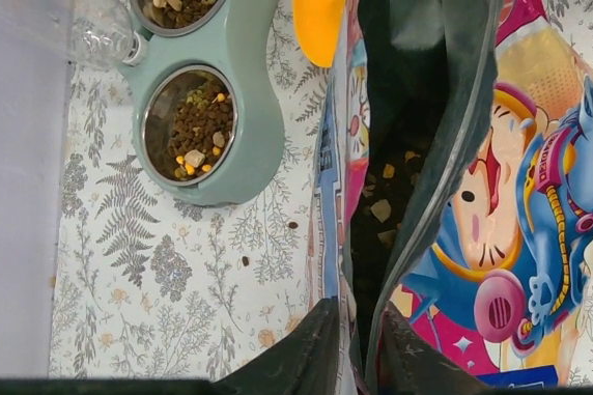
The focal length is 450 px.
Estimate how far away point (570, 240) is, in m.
0.238
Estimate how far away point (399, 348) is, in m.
0.100
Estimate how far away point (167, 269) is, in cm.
50.3
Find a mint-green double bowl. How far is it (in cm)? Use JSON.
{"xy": [218, 47], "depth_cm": 41.7}
